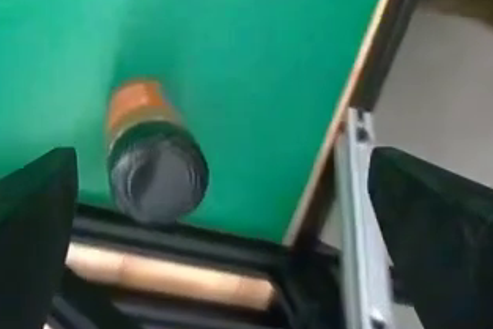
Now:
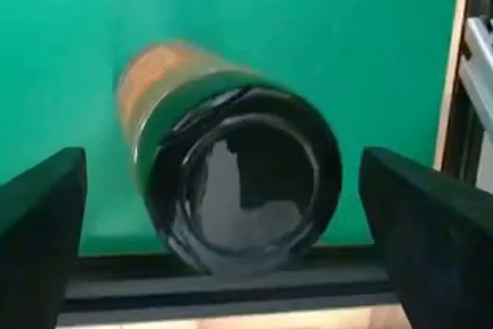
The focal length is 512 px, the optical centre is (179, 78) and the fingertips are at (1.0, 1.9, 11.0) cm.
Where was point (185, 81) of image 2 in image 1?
[144, 120]
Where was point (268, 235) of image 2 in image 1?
[163, 207]
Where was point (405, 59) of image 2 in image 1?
[301, 124]
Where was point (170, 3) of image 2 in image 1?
[157, 54]
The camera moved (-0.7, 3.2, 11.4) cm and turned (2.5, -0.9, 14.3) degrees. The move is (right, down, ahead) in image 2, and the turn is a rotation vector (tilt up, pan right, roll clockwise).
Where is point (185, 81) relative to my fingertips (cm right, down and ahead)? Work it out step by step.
In image 1: (144, 120)
Lens distortion: small
Corrected for the turn = (144, 120) rotated by (-2.5, 0.9, -14.3) degrees = (166, 149)
Disparity in y = 149 - 81 = 68 px
Pixels from centre = 149 - 78 = 71 px
Depth = (focal length * move down - pixels from centre * move ahead) / disparity = (512 * 3.2 - 71 * 11.4) / 68 = (1638.4 - 809.4) / 68 = 829 / 68 = 12.2 cm
Right of the camera = (x - centre x) * depth / focal length = (185 - 179) * 12.2 / 512 = 0.1 cm
Down from the camera = (y - centre y) * depth / focal length = (81 - 78) * 12.2 / 512 = 0.1 cm
Offset = (right, down, depth) - fingertips = (0.1, 0.1, 12.2) - (1.0, 1.9, 11.0) = (-0.9, -1.8, 1.2) cm
Between the fingers? no
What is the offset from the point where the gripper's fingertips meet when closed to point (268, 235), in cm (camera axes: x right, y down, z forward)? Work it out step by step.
In image 1: (163, 207)
Lens distortion: small
Corrected for the turn = (163, 207) rotated by (-2.5, 0.9, -14.3) degrees = (206, 230)
Disparity in x = 206 - 268 = -62 px
Pixels from centre = 206 - 179 = 27 px
Depth = (focal length * move right - pixels from centre * move ahead) / disparity = (512 * (-0.7) - 27 * 11.4) / (-62) = (-358.4 - 307.8) / (-62) = -666.2 / (-62) = 10.7 cm
Right of the camera = (x - centre x) * depth / focal length = (268 - 179) * 10.7 / 512 = 1.9 cm
Down from the camera = (y - centre y) * depth / focal length = (235 - 78) * 10.7 / 512 = 3.3 cm
Offset = (right, down, depth) - fingertips = (1.9, 3.3, 10.7) - (1.0, 1.9, 11.0) = (0.9, 1.4, -0.3) cm
Between the fingers? maybe
